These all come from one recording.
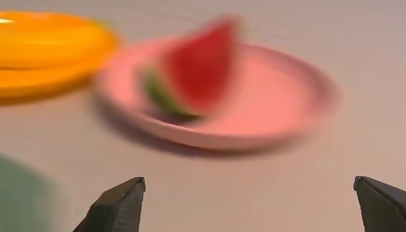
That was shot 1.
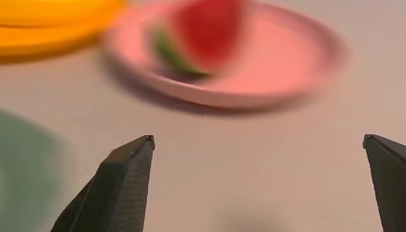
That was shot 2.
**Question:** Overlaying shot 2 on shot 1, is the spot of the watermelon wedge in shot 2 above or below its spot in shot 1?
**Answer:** above

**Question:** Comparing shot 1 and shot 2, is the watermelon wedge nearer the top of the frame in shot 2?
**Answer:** yes

